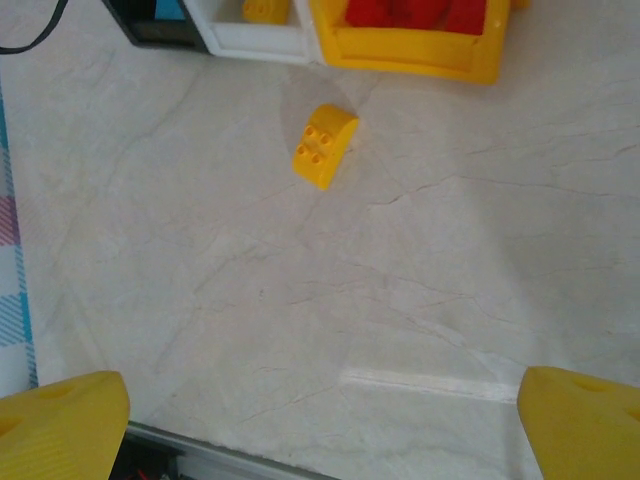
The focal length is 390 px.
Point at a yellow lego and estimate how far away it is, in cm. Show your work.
Position in the image: (330, 129)
Endpoints: (307, 179), (339, 109)
Size in pixels = sqrt((339 - 307)**2 + (179 - 109)**2) = 77 px
Real size ~ 6.0 cm
Depth = focal length * real size / size in pixels = 390 * 6.0 / 77 = 30.4 cm
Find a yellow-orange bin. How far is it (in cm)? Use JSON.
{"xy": [463, 57], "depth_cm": 22.8}
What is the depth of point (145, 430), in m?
0.50
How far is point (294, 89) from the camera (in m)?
0.34
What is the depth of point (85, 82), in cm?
51.2
